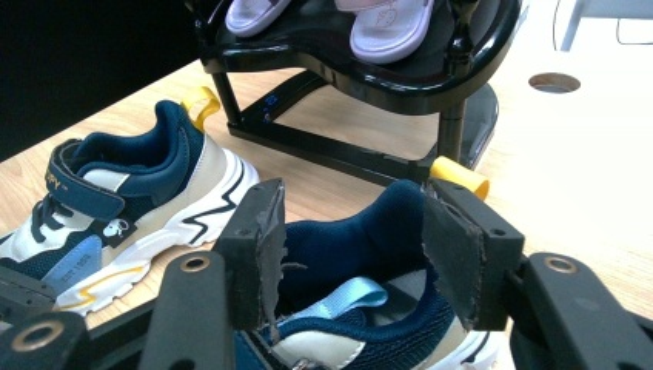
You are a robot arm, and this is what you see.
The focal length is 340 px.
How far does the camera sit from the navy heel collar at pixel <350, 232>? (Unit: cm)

16.5 centimeters.

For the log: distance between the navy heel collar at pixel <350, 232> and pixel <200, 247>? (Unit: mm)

159 millimeters.

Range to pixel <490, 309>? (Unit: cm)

7.4 centimeters.

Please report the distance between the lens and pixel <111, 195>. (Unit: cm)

21.7 centimeters.

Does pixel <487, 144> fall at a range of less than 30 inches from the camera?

Yes.

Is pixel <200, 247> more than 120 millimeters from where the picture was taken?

Yes.

